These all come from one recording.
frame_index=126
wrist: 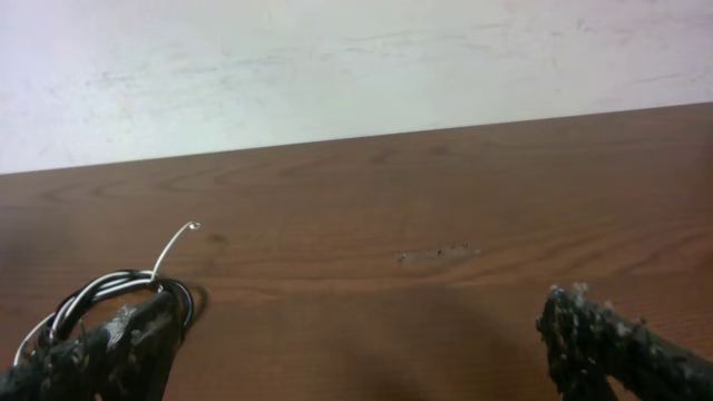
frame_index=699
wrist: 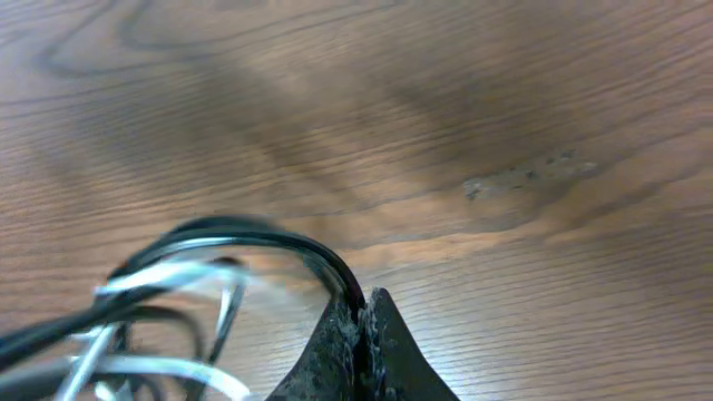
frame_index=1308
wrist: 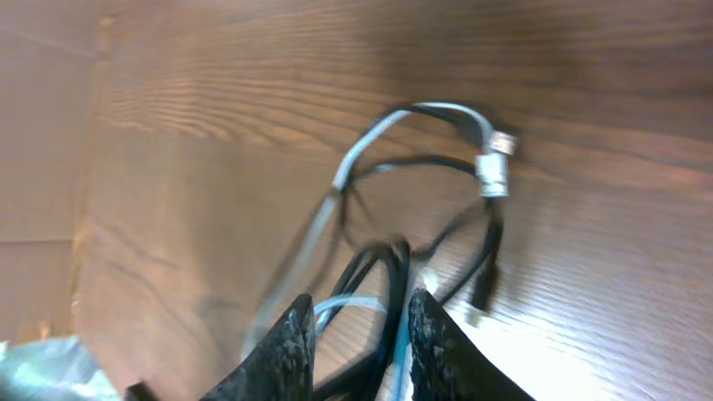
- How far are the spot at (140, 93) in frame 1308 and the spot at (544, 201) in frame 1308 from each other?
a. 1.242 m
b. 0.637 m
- b.
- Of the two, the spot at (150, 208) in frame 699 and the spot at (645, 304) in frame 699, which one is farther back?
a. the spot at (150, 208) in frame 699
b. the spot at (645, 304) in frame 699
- a.
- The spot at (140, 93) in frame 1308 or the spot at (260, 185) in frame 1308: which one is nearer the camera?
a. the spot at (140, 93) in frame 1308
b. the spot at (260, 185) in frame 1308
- b.
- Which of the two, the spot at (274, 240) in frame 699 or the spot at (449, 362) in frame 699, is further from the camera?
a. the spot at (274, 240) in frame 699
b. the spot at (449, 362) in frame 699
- a.
